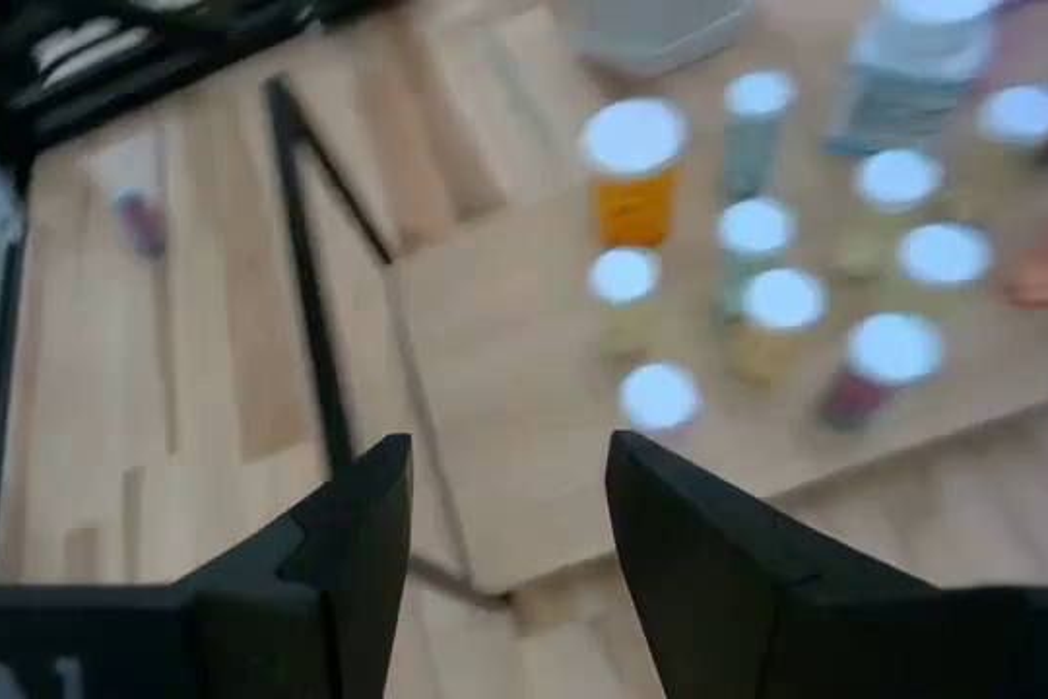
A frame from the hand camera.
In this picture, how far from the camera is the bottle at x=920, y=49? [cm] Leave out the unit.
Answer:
26.3
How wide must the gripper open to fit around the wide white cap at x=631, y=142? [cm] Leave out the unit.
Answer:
4.6
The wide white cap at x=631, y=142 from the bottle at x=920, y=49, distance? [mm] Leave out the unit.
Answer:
123
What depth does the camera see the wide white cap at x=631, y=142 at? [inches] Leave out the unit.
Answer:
11.2
